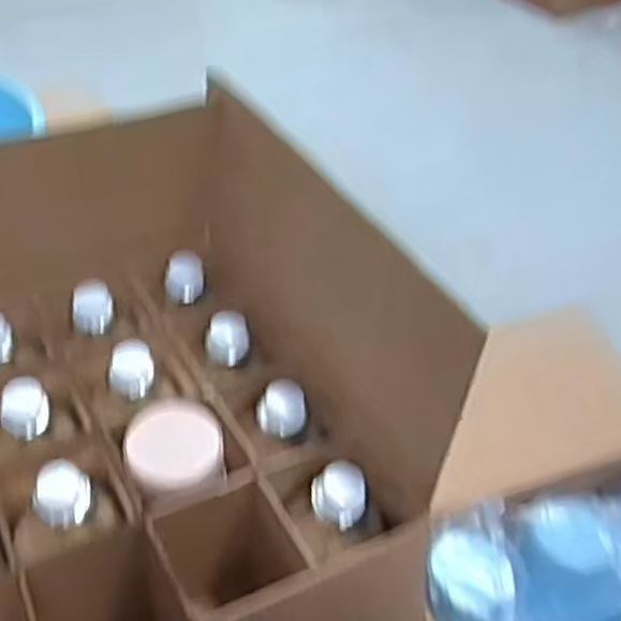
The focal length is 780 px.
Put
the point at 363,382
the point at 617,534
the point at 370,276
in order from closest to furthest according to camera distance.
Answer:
1. the point at 370,276
2. the point at 363,382
3. the point at 617,534

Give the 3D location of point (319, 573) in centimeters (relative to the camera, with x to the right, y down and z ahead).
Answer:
(0.7, 22.8, 67.6)

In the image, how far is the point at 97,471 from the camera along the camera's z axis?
2.523 feet

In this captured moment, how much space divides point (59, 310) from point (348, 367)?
35.9cm

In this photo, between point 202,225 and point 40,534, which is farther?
point 202,225

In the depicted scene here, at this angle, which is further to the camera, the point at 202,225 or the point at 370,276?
the point at 202,225

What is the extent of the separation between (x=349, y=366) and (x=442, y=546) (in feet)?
0.828

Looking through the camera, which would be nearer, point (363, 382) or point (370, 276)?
point (370, 276)

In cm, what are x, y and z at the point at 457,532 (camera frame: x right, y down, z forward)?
(16.2, 24.7, 87.7)

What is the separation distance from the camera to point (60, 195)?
88.7cm

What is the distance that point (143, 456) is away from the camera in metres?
0.703

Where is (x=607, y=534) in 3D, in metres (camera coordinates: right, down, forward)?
(0.315, 0.239, 0.854)

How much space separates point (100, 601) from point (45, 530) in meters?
0.089

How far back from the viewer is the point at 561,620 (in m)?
0.891

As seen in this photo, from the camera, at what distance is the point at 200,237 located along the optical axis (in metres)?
0.931

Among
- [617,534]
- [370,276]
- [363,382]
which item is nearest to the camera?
[370,276]

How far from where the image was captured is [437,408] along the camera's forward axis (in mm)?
660

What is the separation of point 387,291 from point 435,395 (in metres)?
0.095

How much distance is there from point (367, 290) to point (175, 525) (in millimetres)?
341

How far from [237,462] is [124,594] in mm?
167

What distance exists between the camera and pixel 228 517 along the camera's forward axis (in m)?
0.830

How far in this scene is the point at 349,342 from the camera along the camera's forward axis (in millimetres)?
743

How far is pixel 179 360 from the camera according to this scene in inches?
33.19
